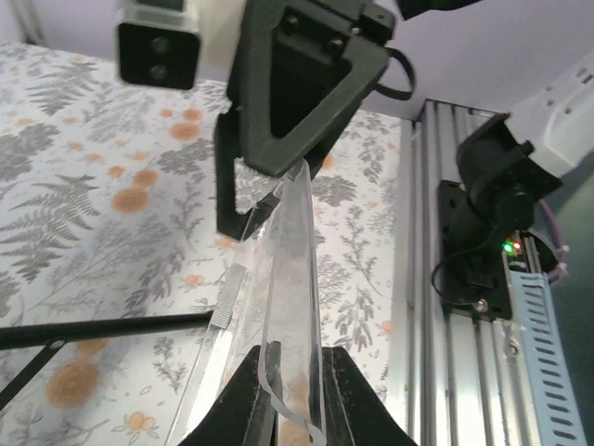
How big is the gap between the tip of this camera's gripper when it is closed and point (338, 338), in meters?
0.304

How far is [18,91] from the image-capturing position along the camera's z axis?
1.949ft

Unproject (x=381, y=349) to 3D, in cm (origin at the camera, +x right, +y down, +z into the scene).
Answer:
(8.1, 12.1, 38.4)

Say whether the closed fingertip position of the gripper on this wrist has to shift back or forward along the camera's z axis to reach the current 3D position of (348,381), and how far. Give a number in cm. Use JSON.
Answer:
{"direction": "back", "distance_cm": 2.3}

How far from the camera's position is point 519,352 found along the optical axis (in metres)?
0.389

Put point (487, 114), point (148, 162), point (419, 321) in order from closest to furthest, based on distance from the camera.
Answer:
1. point (419, 321)
2. point (148, 162)
3. point (487, 114)

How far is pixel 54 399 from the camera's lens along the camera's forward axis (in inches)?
12.72

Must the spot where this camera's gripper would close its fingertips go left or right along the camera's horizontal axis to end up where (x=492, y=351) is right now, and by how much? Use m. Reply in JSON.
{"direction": "right", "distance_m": 0.189}

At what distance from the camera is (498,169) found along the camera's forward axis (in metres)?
0.360

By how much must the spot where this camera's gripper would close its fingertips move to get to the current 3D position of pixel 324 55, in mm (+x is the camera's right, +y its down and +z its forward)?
(11, -106, 78)

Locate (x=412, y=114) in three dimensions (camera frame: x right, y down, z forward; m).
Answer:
(0.202, -0.189, 0.702)

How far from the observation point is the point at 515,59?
0.613 m

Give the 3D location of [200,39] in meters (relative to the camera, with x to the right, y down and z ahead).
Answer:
(-0.048, -0.091, 0.197)

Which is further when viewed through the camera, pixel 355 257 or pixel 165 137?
pixel 165 137

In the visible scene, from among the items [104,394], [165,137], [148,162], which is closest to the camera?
[104,394]

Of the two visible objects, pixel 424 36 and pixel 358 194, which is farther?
pixel 424 36

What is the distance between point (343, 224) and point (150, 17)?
0.339 meters

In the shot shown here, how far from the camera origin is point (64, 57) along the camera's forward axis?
2.200ft

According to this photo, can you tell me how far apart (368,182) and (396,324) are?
0.205 m

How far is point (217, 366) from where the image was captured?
0.356m

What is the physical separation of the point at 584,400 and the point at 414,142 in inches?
15.80

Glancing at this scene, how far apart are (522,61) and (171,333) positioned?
24.74 inches

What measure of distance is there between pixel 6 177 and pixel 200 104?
0.910 feet

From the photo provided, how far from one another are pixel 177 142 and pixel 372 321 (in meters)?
0.352

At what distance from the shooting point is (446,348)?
0.393 metres

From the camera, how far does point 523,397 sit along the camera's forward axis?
1.185 ft

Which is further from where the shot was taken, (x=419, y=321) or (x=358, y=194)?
(x=358, y=194)
